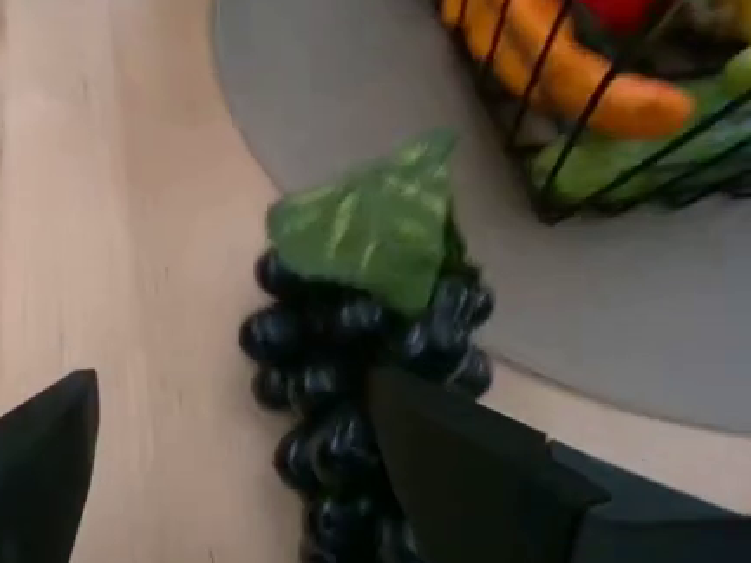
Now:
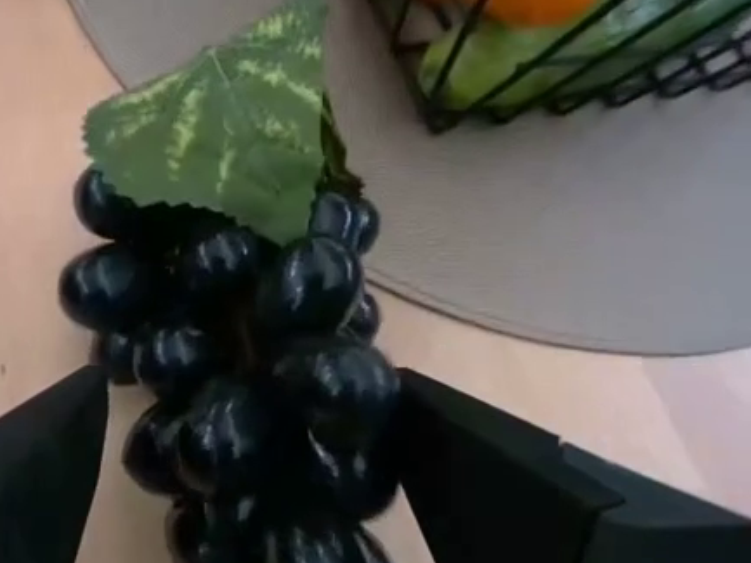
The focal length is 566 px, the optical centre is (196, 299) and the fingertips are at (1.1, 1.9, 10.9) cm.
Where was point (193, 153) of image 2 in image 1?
[346, 243]
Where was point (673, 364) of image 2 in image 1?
out of view
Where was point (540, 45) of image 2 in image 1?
[643, 155]
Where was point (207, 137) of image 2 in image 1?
[357, 232]
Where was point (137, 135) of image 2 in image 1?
[306, 227]
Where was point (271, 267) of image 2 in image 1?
[397, 329]
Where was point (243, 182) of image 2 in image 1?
[381, 267]
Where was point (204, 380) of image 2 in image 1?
[336, 405]
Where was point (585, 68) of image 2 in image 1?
[691, 171]
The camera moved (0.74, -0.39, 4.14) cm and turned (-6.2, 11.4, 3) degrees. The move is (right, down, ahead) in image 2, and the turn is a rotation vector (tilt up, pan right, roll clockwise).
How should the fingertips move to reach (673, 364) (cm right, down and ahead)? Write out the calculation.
Same point in image 1: out of view, so can't triangulate
Depth by eye: about 16.7 cm
Right of the camera: about 14.3 cm
Down from the camera: about 1.9 cm
From the fingertips = (right, down, depth) - fingertips = (14.3, 1.9, 16.7) - (1.1, 1.9, 10.9) = (13.2, 0.0, 5.8) cm
Would the fingertips close on that exact spot? no
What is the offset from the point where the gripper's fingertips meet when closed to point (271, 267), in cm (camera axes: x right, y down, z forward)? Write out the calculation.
Same point in image 1: (397, 329)
Lens distortion: small
Corrected for the turn = (397, 329) rotated by (6.2, -11.4, -3) degrees = (277, 260)
Disparity in y = 260 - 267 = -7 px, too small to triangulate
Depth by eye: about 9.8 cm
Right of the camera = (x - centre x) * depth / focal length = (271 - 196) * 9.8 / 566 = 1.3 cm
Down from the camera = (y - centre y) * depth / focal length = (267 - 299) * 9.8 / 566 = -0.6 cm
From the fingertips = (right, down, depth) - fingertips = (1.3, -0.6, 9.8) - (1.1, 1.9, 10.9) = (0.2, -2.5, -1.1) cm
Would the fingertips close on that exact spot? no
